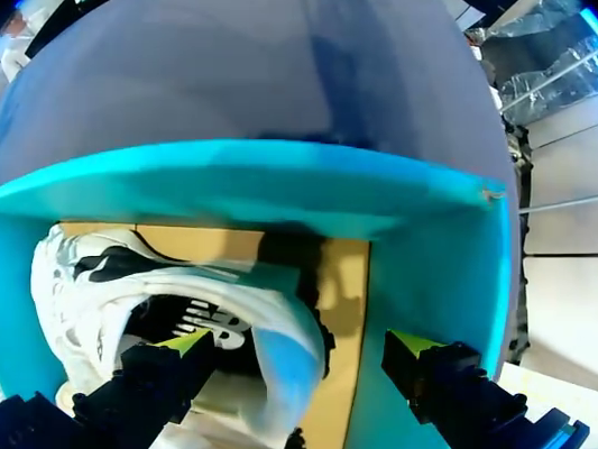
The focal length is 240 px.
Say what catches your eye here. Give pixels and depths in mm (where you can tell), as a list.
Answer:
- box wall (425, 271): 107 mm
- white shoe (224, 315)

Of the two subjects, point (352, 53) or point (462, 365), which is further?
point (352, 53)

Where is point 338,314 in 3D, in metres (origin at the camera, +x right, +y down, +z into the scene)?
(0.033, 0.075, 0.185)

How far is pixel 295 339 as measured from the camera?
85 millimetres

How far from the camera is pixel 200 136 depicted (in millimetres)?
203

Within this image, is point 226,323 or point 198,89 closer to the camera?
point 226,323

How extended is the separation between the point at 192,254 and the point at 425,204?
6.94 inches

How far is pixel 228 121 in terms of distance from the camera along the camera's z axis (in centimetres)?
20.6

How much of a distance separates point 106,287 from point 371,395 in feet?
0.631

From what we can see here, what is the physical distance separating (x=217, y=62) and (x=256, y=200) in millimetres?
229

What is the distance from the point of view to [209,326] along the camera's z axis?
0.138 metres

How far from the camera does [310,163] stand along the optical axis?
59 millimetres

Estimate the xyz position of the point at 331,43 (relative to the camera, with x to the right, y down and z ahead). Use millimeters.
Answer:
(39, -225, 228)

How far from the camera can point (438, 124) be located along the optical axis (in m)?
0.222

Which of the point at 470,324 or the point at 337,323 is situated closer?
the point at 470,324

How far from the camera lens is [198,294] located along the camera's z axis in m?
0.101

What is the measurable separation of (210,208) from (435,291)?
118 millimetres

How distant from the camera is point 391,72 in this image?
0.227m
